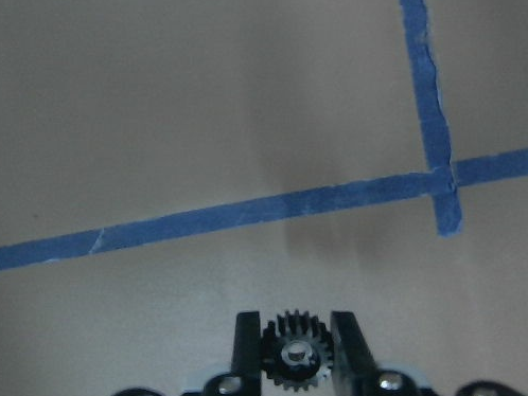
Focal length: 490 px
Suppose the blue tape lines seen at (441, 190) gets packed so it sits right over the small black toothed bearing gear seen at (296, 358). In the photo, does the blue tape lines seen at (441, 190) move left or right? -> Left.
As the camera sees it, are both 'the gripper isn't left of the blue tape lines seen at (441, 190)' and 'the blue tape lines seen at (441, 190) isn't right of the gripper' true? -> No.
